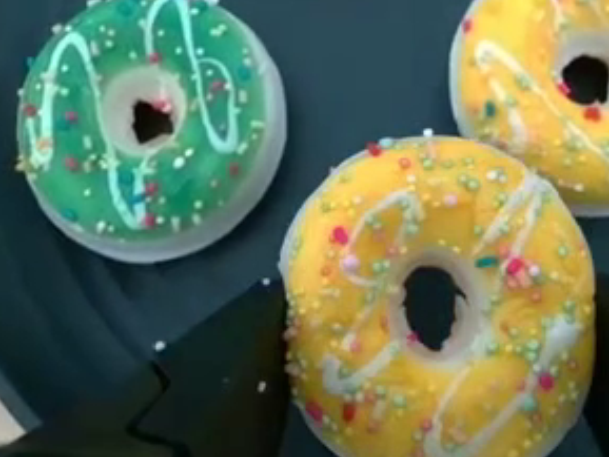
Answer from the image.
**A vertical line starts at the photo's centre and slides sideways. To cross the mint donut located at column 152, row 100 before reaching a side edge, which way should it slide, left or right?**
Left

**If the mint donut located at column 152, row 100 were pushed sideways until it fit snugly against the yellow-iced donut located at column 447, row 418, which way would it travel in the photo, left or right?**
Right

